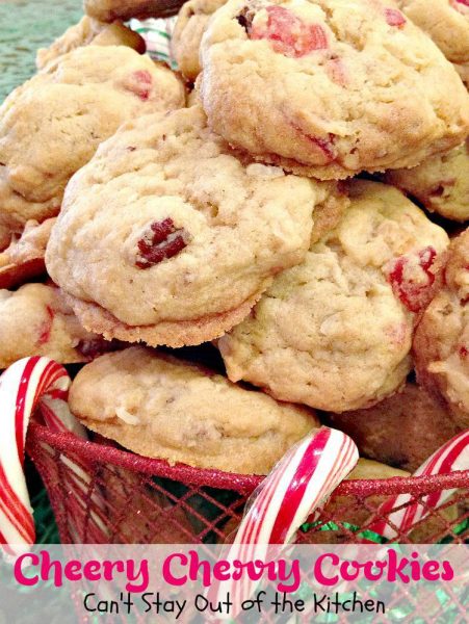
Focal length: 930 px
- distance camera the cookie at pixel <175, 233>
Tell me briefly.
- Somewhere near 0.216 metres.
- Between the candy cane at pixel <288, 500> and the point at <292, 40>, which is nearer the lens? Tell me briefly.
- Going with the candy cane at pixel <288, 500>.
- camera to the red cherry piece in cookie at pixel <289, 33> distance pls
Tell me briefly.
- 0.223 metres from the camera.
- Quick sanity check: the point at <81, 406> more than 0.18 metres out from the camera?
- yes
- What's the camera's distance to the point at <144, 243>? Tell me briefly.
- 0.216 metres, roughly.
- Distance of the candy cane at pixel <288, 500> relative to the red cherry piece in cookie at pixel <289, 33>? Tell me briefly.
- Best guess: 0.110 metres.
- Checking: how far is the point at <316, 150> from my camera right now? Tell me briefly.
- Somewhere near 0.217 metres.
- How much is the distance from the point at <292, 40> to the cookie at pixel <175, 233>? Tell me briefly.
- approx 0.055 metres
